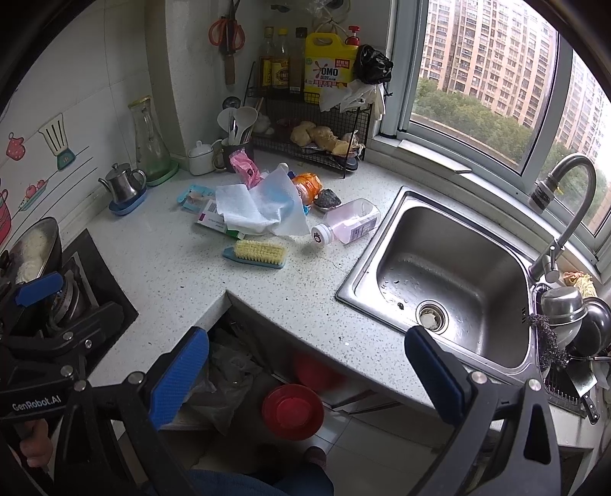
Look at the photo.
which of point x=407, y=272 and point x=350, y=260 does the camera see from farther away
Point x=407, y=272
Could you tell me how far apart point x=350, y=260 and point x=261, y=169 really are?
Roughly 38.1 cm
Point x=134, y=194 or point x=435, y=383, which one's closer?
Point x=435, y=383
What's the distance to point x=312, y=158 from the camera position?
Roughly 60.0 cm
